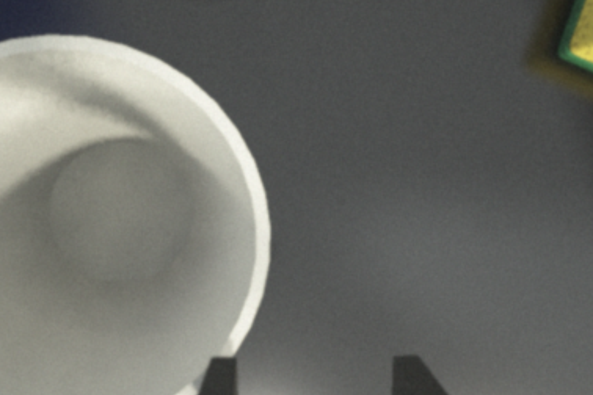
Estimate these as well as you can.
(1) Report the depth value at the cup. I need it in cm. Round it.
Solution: 19
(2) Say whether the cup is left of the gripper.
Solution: Yes
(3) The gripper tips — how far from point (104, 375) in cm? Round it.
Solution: 6
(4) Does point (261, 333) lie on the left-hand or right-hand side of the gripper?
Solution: left
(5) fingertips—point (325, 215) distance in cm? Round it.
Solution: 11
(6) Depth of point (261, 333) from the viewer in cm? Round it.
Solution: 21
